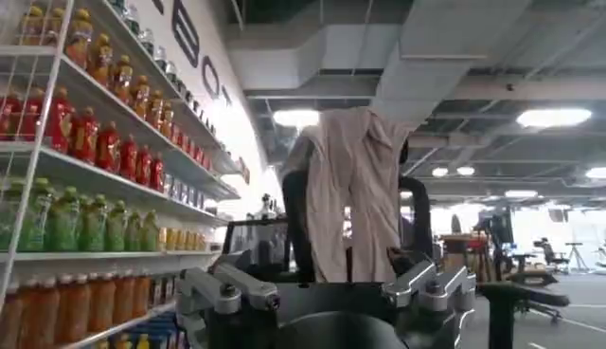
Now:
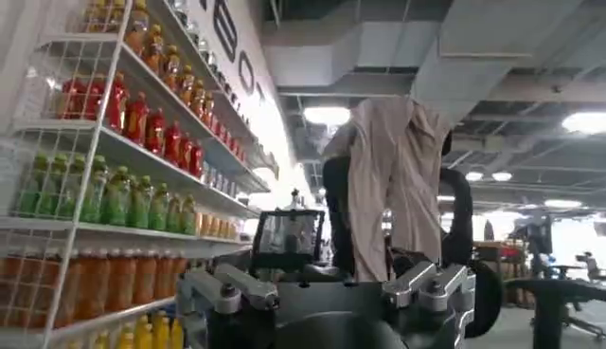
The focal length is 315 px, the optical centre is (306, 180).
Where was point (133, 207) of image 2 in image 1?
[86, 229]
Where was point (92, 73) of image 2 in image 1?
[27, 90]
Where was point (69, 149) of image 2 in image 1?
[4, 174]
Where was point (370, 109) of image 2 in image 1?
[328, 121]
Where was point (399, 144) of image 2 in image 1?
[356, 155]
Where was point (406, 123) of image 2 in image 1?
[363, 135]
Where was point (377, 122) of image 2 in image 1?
[334, 134]
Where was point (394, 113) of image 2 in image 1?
[350, 124]
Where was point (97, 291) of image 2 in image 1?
[44, 325]
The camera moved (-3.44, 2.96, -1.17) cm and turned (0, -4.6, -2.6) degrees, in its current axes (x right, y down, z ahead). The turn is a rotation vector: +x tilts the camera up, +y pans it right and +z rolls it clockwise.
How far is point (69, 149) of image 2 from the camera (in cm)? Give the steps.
Same point in image 1: (4, 174)
Lens distortion: small
Corrected for the turn = (4, 174) rotated by (0, 4.6, 2.6) degrees = (50, 162)
Parallax in x = 50 - 69 = -19 px
Pixels from centre = 50 - 306 = -256 px
Depth = (focal length × move right - pixels from centre × move ahead) / parallax = (315 × (-3.44) - (-256) × (-1.17)) / (-19) = (-1083.6 - 299.52) / (-19) = -1383.12 / (-19) = 72.8 cm
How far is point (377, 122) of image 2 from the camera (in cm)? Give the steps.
Same point in image 1: (334, 134)
Lens distortion: small
Corrected for the turn = (334, 134) rotated by (0, 4.6, 2.6) degrees = (362, 135)
Parallax in x = 362 - 377 = -15 px
Pixels from centre = 362 - 306 = 56 px
Depth = (focal length × move right - pixels from centre × move ahead) / parallax = (315 × (-3.44) - 56 × (-1.17)) / (-15) = (-1083.6 - (-65.52)) / (-15) = -1018.08 / (-15) = 67.9 cm
